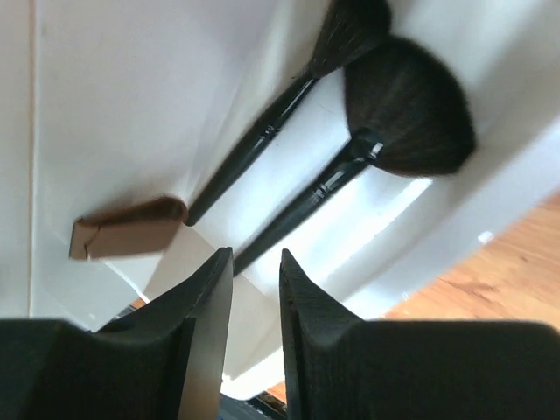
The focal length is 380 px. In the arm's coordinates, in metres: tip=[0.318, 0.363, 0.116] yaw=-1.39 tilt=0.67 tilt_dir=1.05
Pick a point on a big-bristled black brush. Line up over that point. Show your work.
Big-bristled black brush: pixel (409, 124)
Going straight down, the gripper lands at: (331, 191)
Error right in the picture ≈ 0.039 m
Error up in the picture ≈ 0.044 m
Picture right, in the arm's axes = (cos(yaw), sin(yaw)) = (cos(-1.39), sin(-1.39)) = (0.180, -0.984)
Picture up, in the arm's axes = (-sin(yaw), cos(yaw)) = (0.984, 0.180)
Move = error right × picture right + error up × picture up = 0.039 × (0.180, -0.984) + 0.044 × (0.984, 0.180) = (0.050, -0.030) m
New position = tip + move = (0.318, 0.363) + (0.050, -0.030) = (0.368, 0.333) m
Distance to move = √(0.050² + (-0.030)²) = 0.058 m
Lined up already (within 0.02 m)? 0.058 ≥ 0.02, so no
